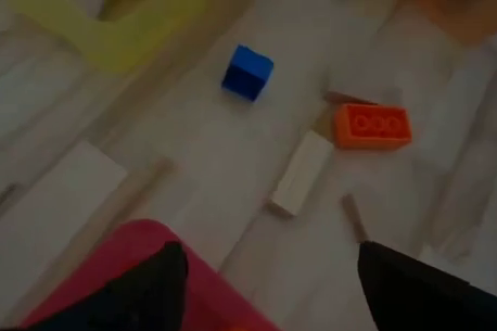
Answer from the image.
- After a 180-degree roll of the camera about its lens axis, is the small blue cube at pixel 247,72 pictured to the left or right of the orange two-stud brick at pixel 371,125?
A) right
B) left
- A) right
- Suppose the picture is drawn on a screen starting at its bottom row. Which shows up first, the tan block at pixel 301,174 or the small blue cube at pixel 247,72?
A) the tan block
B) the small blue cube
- A) the tan block
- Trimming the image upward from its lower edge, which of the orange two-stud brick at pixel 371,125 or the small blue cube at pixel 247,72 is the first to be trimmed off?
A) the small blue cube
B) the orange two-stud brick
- B) the orange two-stud brick
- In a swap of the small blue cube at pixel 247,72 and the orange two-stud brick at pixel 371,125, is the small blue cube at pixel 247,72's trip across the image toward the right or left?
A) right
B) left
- A) right
